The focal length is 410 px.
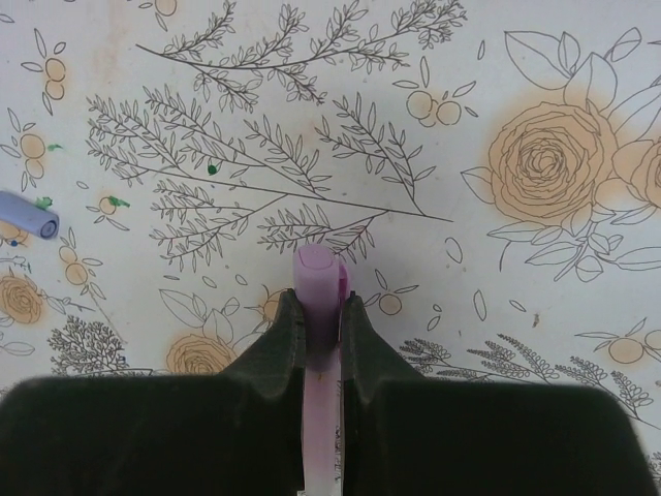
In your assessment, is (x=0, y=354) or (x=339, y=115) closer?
(x=339, y=115)

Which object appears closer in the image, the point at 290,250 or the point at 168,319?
the point at 290,250

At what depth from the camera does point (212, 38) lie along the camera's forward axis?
0.493 feet

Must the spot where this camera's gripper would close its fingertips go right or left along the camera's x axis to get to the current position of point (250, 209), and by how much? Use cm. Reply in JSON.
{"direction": "left", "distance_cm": 3.2}

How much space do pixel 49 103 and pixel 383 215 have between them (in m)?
0.151

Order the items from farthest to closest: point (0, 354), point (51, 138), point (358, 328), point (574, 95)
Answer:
point (0, 354) → point (51, 138) → point (574, 95) → point (358, 328)

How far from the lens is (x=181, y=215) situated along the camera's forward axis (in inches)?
6.85

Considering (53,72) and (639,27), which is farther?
(53,72)

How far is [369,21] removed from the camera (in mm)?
138

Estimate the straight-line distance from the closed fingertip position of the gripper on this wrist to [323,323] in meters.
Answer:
0.011

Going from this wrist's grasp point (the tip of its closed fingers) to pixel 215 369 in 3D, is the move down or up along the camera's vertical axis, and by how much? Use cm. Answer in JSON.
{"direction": "down", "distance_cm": 3.7}

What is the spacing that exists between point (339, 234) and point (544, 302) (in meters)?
0.082

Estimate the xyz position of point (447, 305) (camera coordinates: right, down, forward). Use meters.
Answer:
(0.046, 0.021, 0.161)

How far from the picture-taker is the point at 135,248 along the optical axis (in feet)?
0.604

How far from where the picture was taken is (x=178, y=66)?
156 millimetres

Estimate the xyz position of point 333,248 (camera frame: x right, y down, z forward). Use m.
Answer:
(0.001, -0.002, 0.164)

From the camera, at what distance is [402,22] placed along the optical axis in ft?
0.445

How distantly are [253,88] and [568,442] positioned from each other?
151mm

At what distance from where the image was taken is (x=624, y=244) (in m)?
0.141

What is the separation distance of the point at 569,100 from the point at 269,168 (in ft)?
0.354

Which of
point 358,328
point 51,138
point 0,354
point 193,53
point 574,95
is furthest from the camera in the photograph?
point 0,354

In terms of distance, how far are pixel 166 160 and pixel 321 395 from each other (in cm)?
11.4

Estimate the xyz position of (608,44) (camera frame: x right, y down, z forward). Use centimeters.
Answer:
(8.7, -6.5, 12.5)

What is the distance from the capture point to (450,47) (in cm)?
13.5

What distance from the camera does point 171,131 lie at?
0.539 feet

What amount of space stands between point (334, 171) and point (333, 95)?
27 millimetres

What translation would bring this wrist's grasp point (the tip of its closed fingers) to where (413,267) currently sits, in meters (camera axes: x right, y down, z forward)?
(0.034, -0.013, 0.010)
